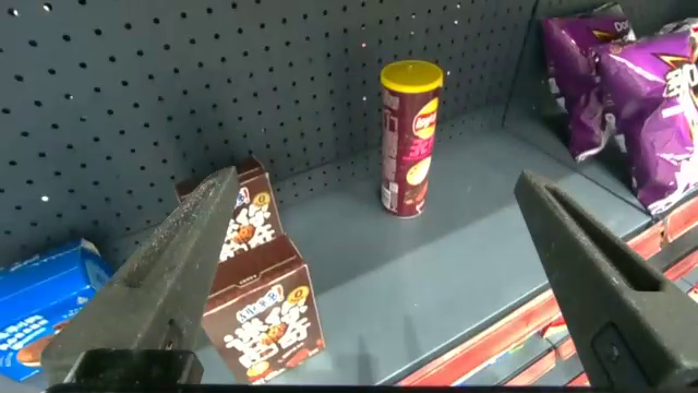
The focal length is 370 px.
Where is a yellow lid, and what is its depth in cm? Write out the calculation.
Position in the image: (412, 76)
Endpoints: (381, 76), (443, 76)
Size in the image = 443 - 381 = 62 px
Real size: about 6.7 cm
Distance from the camera = focal length * real size / size in the image = 370 * 6.7 / 62 = 40.0 cm
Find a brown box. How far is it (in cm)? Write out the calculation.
Position in the image: (260, 323)
Endpoints: (209, 339), (311, 288)
Size in the image = sqrt((311 - 209)^2 + (339 - 288)^2) = 114 px
Real size: about 8.4 cm
Distance from the camera = focal length * real size / size in the image = 370 * 8.4 / 114 = 27.3 cm
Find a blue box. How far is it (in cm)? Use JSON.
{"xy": [51, 283], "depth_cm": 35.1}
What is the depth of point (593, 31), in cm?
55.6
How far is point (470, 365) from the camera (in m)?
0.39
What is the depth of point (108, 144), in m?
0.37
